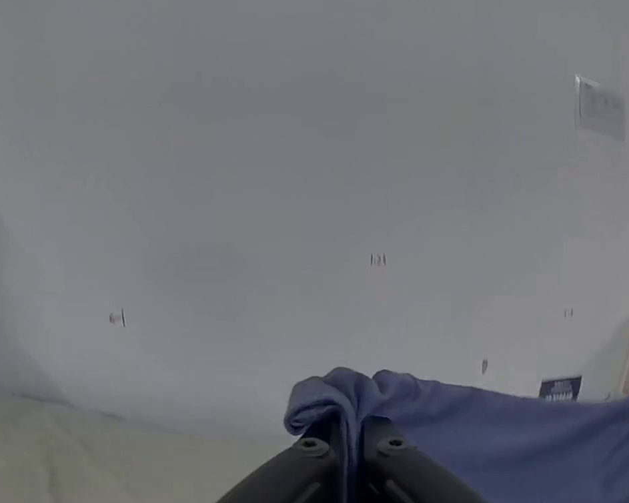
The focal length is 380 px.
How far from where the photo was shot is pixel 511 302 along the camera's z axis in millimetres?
924

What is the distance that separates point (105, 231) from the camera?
0.857 meters

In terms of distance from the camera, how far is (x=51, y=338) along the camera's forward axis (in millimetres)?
884

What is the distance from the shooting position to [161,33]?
0.799 metres

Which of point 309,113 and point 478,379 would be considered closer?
point 309,113

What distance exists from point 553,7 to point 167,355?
1451mm

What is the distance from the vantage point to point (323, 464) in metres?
0.082

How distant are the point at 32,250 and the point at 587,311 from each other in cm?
160.3

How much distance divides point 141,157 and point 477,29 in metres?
0.909

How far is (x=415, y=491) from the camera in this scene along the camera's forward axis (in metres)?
0.068

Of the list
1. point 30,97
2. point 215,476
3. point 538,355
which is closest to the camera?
point 215,476

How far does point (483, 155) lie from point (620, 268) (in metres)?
0.614

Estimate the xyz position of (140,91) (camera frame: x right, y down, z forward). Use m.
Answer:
(-0.429, -0.388, 0.816)

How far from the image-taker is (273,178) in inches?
33.79

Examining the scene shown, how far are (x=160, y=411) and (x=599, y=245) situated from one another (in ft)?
4.403

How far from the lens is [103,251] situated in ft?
2.832

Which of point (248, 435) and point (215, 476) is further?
point (248, 435)

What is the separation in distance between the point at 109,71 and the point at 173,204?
391mm

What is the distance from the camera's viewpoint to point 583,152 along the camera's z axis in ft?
2.881

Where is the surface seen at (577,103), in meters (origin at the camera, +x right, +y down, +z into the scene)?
(0.745, -0.432, 0.858)

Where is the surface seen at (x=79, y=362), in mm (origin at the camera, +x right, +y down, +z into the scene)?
(-653, 301, 896)

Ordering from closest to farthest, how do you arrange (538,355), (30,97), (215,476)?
1. (215,476)
2. (30,97)
3. (538,355)
